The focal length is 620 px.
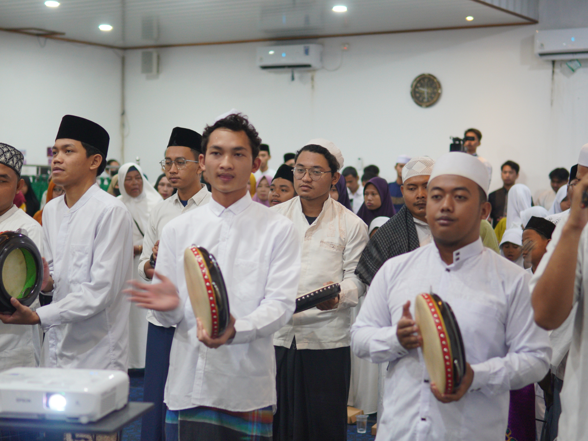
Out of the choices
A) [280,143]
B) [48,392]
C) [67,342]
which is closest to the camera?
[48,392]

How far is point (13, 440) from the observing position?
2.85 metres

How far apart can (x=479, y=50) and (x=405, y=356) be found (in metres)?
8.38

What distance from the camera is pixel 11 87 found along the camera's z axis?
34.0ft

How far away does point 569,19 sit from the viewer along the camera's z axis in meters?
8.78

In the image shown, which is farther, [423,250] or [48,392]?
[423,250]

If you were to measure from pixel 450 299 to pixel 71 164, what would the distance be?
6.12 ft

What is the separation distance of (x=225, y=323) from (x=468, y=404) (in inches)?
30.7

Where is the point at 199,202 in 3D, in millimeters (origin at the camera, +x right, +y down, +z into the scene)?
(-535, -101, 3510)

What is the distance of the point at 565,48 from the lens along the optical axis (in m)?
8.62

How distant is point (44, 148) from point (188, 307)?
9.60m

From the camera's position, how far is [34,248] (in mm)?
2484

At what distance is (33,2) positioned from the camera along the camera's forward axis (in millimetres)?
8569

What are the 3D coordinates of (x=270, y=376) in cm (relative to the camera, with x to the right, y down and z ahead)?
(-8, 56, 224)

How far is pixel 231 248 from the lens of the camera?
7.38 feet

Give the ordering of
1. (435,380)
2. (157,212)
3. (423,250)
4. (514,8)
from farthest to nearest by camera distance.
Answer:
(514,8), (157,212), (423,250), (435,380)

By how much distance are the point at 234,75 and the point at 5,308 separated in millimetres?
9311

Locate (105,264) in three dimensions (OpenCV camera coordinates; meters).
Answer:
(-0.82, 0.19, 2.71)

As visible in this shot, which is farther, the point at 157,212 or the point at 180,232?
the point at 157,212

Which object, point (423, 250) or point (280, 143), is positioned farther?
point (280, 143)

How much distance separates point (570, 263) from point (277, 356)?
5.40 feet

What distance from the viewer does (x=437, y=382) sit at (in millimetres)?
1743

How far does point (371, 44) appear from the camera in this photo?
10138 mm
